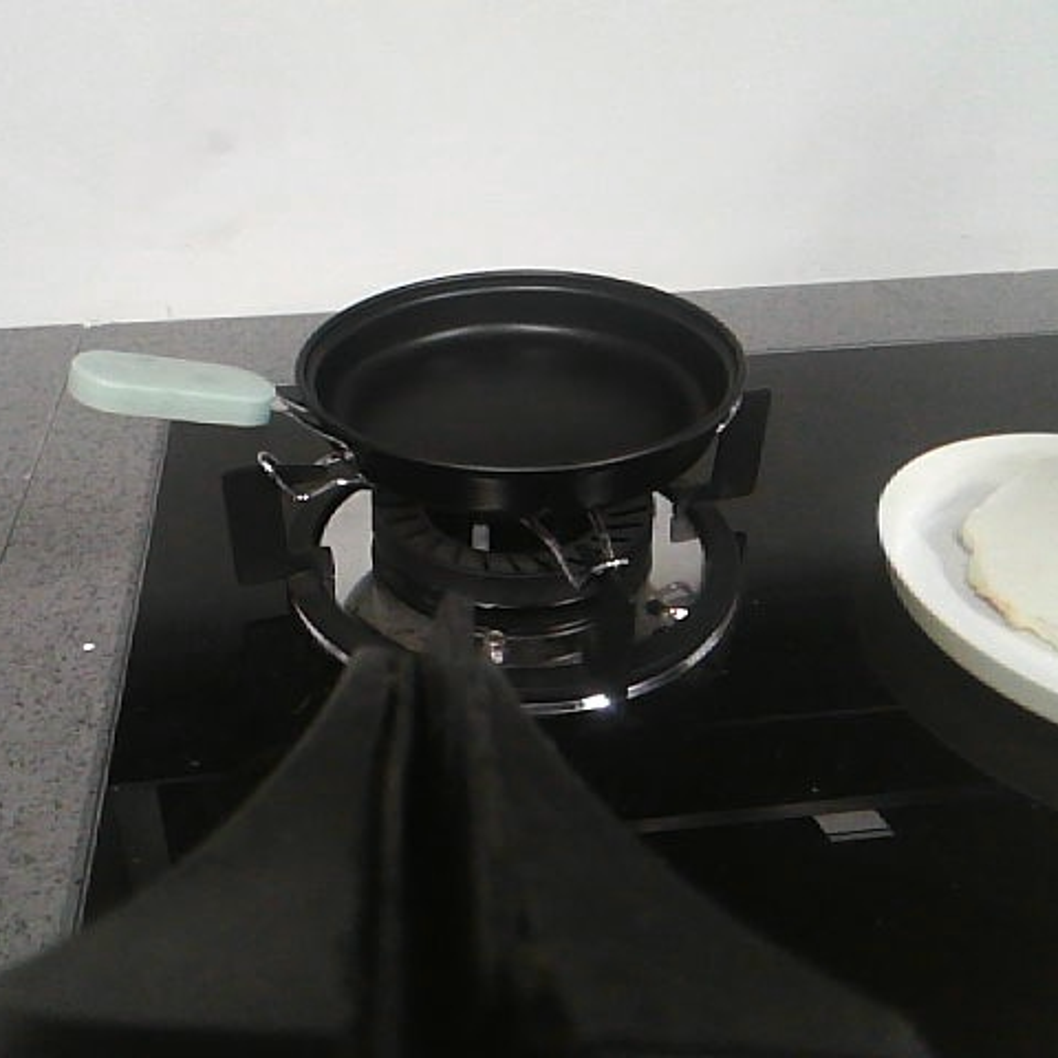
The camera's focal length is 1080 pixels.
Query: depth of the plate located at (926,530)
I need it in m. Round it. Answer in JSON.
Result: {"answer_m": 0.44}
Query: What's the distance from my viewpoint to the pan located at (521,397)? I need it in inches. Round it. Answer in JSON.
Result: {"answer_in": 17}
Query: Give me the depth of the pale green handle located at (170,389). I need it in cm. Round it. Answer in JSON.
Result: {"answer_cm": 34}
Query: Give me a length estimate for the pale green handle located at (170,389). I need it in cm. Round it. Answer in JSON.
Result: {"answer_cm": 6}
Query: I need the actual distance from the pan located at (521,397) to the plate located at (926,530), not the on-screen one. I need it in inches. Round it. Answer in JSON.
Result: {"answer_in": 7}
